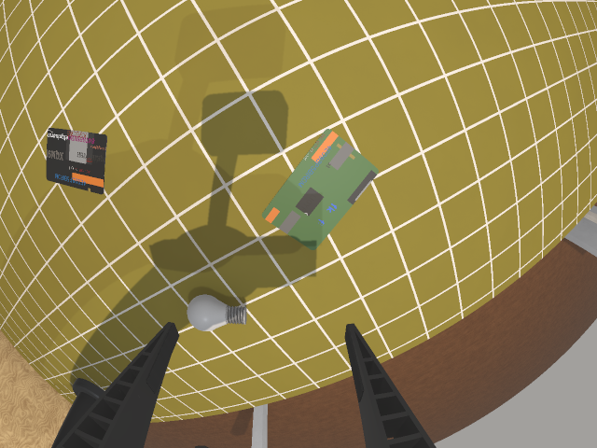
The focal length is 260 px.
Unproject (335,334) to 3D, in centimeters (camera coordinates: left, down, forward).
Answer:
(-3.9, 11.7, 25.6)

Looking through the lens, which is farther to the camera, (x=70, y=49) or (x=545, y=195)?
(x=545, y=195)

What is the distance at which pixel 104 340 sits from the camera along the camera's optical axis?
25.1 centimetres

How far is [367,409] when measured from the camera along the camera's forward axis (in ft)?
0.255

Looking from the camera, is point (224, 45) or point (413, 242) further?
point (413, 242)

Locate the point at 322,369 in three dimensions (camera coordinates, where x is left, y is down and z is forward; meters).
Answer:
(-0.028, 0.173, 0.277)

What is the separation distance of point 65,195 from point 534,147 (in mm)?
491

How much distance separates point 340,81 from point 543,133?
24.5 centimetres

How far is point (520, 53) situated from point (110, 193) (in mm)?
423

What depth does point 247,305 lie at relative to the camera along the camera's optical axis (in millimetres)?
236

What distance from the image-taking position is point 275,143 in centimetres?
18.5

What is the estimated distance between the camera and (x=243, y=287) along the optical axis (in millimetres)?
228

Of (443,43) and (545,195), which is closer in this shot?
(443,43)

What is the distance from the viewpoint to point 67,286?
220 mm

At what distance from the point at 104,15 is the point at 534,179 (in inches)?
18.31

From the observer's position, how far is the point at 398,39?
159 millimetres

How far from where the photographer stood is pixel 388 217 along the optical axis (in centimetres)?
21.2
